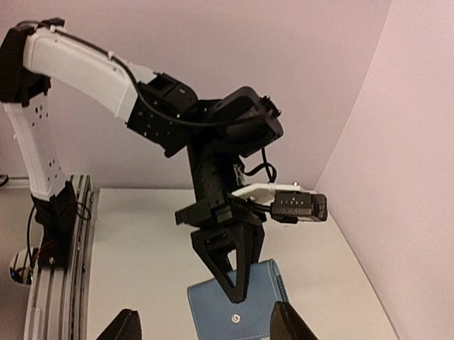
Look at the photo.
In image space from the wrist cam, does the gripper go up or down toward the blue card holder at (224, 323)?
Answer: down
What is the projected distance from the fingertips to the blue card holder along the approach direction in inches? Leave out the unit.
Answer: 4.0
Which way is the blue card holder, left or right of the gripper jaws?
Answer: right
